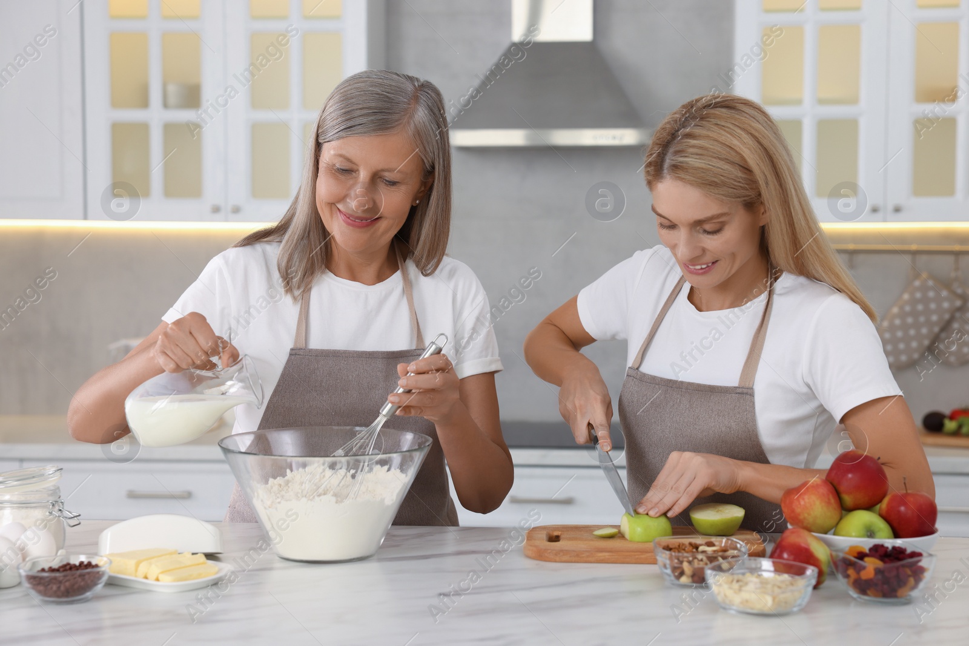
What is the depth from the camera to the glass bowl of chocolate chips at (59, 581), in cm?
98.3
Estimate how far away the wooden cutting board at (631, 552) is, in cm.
116.6
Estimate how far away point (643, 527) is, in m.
1.186
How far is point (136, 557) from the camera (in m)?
1.048
